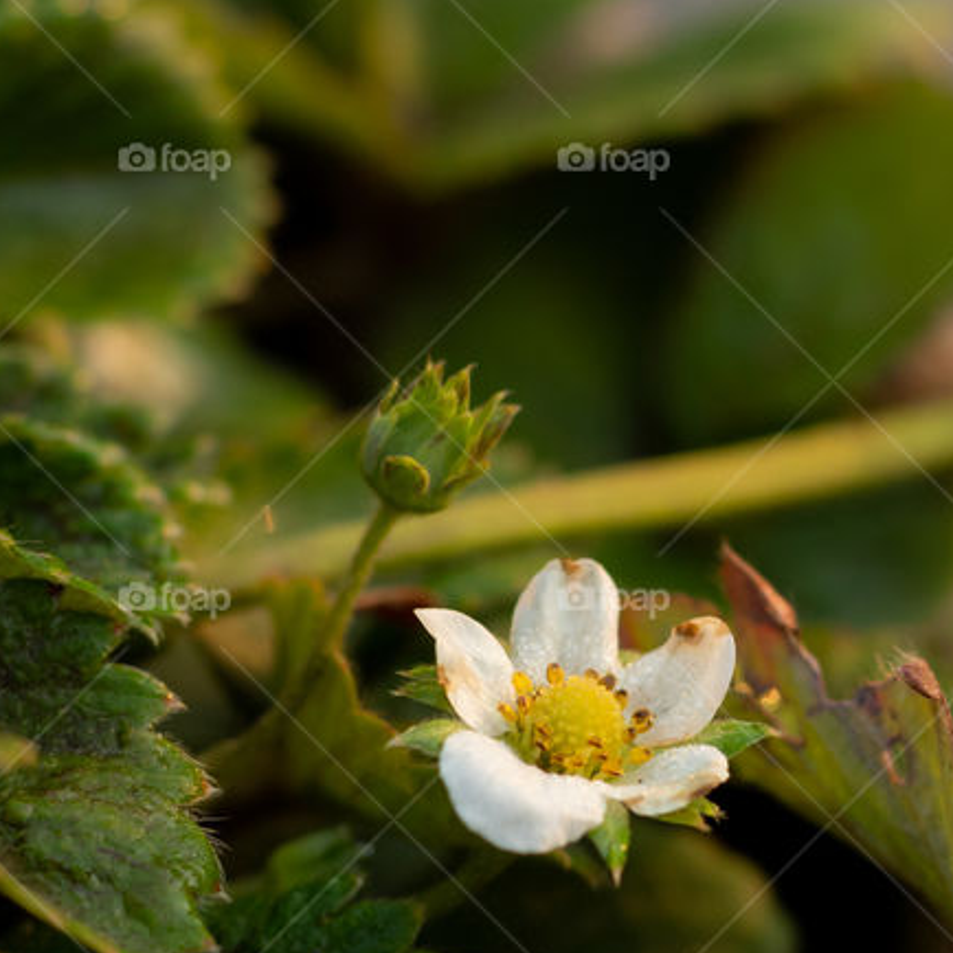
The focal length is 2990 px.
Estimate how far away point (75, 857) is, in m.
0.173
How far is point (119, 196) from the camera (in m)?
0.246
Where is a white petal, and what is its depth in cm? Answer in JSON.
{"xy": [517, 795], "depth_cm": 17.3}
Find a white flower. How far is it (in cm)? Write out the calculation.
Position in the image: (574, 712)
Edge pixels: (449, 736), (730, 686)
Size in the image = sqrt((730 - 449)^2 + (736 - 686)^2) = 285 px
True size: about 1.8 cm
Depth = focal length * true size / size in the image = 2990 * 1.8 / 285 = 18.9 cm
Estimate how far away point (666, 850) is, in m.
0.227
